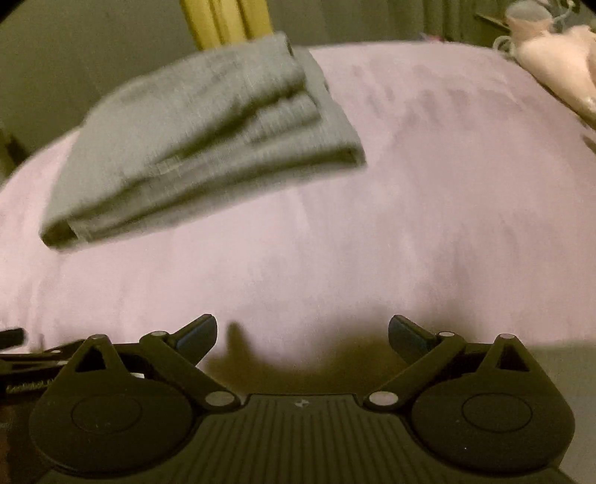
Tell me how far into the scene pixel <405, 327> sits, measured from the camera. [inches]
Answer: 4.4
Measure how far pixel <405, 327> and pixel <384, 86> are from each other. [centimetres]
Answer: 27.6
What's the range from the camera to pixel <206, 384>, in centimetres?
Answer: 6.3
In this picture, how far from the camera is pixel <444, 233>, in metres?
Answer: 0.181
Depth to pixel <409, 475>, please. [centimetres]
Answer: 3.5
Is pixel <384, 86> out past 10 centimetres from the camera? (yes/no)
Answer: yes
